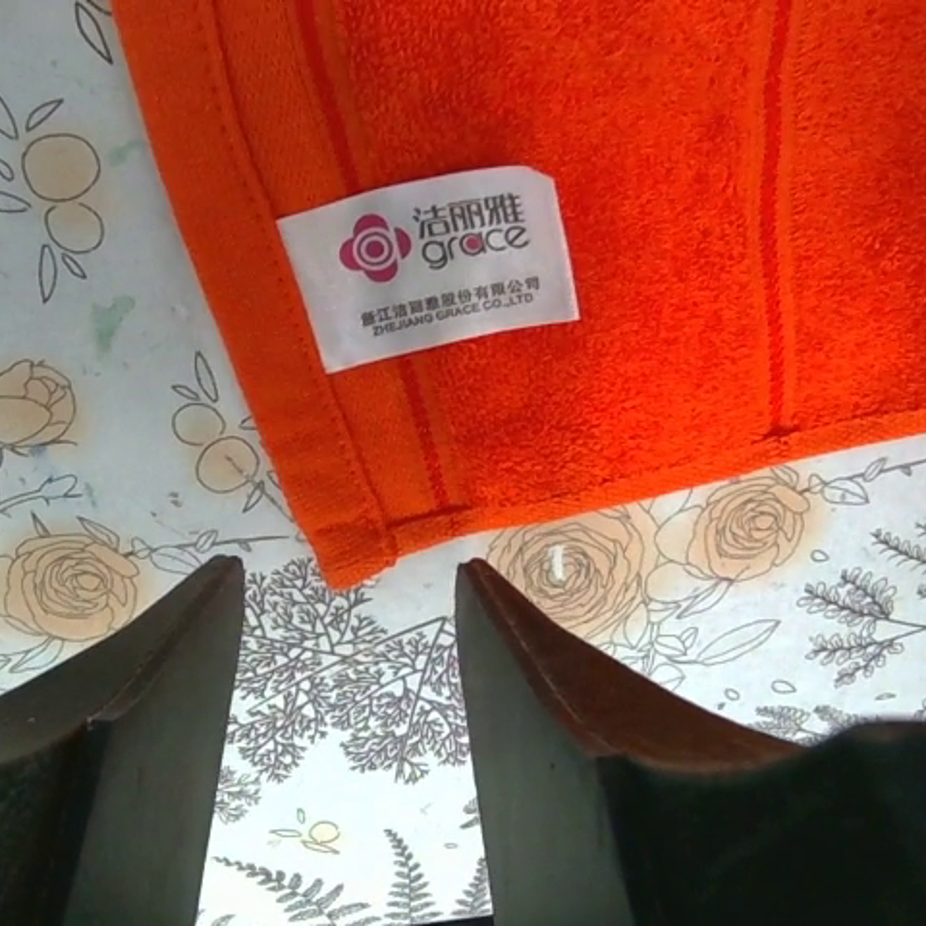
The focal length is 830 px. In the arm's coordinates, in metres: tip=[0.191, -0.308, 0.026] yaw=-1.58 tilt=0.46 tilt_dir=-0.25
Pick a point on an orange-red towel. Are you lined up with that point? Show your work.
Orange-red towel: pixel (867, 174)
Going straight down, the gripper lands at: (336, 521)
Gap right in the image ≈ 0.098 m
Gap up in the image ≈ 0.067 m
Image right, in the arm's axes = (cos(yaw), sin(yaw)) = (cos(-1.58), sin(-1.58)) = (-0.009, -1.000)
Image up, in the arm's axes = (-sin(yaw), cos(yaw)) = (1.000, -0.009)
Move = gap right · image right + gap up · image up = 0.098 · (-0.009, -1.000) + 0.067 · (1.000, -0.009) = (0.066, -0.099) m
Goal = tip + move = (0.191, -0.308) + (0.066, -0.099) = (0.257, -0.407) m
Distance to move = √(0.066² + (-0.099)²) = 0.119 m
Lined up (within 0.02 m)? 0.119 ≥ 0.02, so no
